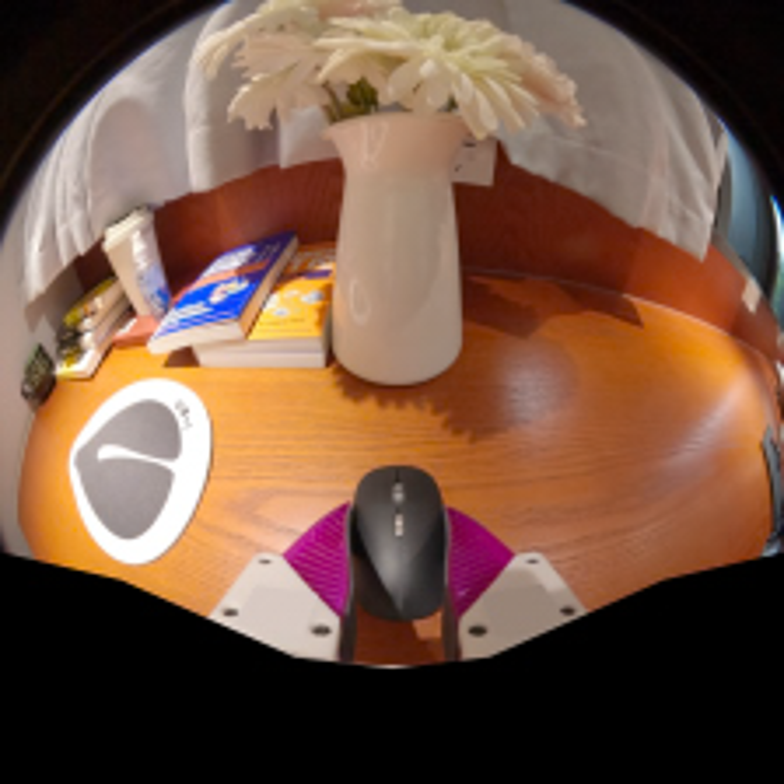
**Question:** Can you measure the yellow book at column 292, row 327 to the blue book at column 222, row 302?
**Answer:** 89 millimeters

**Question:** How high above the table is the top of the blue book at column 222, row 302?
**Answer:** 63 millimeters

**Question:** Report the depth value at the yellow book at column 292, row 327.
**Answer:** 276 millimeters

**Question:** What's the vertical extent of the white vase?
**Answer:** 209 millimeters

